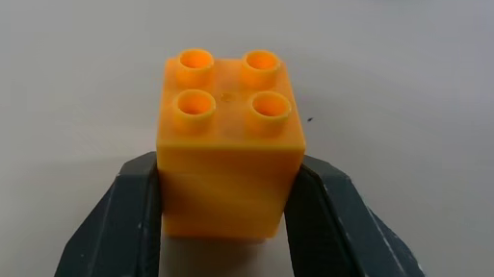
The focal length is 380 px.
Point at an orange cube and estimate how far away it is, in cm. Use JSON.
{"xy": [230, 140], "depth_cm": 8.0}
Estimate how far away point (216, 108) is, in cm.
8.8
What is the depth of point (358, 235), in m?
0.063
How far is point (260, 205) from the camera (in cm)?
9.4
